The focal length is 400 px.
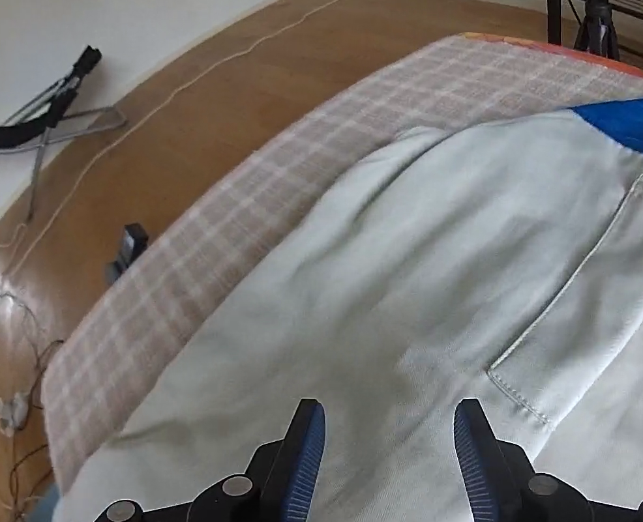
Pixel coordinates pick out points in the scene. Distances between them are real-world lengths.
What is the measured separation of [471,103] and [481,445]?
0.962 feet

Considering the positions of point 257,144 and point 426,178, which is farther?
point 257,144

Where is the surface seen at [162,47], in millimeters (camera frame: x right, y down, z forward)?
(-930, -1204, 1910)

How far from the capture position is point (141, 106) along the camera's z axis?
161.4 cm

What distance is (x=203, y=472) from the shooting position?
0.17 metres

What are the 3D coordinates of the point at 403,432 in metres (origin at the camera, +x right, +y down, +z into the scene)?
(0.031, 0.066, 0.143)

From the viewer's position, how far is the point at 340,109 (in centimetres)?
36.7

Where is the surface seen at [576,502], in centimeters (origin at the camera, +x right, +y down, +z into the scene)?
(4.9, 4.7, 5.6)

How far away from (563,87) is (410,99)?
0.14 m

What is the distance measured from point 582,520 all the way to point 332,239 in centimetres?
18.9

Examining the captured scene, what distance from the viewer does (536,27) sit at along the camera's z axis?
101.4 centimetres

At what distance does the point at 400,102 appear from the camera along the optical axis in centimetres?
33.9

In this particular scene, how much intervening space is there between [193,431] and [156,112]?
5.157 ft

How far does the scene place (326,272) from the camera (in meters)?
0.21

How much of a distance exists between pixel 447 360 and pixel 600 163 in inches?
5.99

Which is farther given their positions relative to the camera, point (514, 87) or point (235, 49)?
point (235, 49)

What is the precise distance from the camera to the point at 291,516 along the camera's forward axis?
0.229 ft

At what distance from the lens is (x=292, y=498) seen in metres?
0.07

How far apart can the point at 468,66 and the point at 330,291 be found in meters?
0.29

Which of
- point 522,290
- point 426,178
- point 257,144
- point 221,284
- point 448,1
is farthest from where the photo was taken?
point 448,1

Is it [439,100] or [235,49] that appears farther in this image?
[235,49]

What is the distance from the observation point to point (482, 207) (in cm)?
19.7

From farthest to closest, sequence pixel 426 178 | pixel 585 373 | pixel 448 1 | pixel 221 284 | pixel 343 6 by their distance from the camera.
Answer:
pixel 343 6, pixel 448 1, pixel 221 284, pixel 426 178, pixel 585 373
